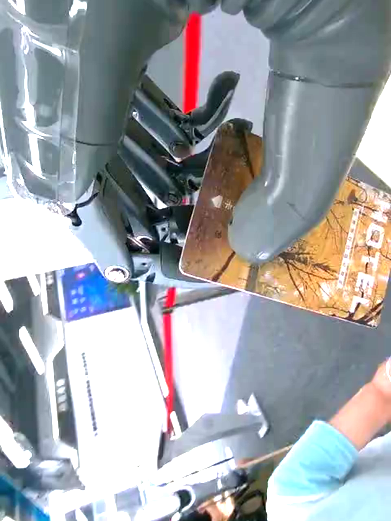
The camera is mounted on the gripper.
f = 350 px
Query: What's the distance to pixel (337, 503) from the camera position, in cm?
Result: 55.3
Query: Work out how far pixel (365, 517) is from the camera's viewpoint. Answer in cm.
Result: 52.8
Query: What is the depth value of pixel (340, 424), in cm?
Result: 60.7
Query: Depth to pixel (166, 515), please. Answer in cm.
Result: 123.8
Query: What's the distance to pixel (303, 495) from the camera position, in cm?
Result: 57.6
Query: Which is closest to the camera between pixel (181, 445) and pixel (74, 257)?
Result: pixel (181, 445)
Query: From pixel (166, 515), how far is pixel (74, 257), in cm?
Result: 242.6
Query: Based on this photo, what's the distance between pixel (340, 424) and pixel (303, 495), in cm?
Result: 12.7
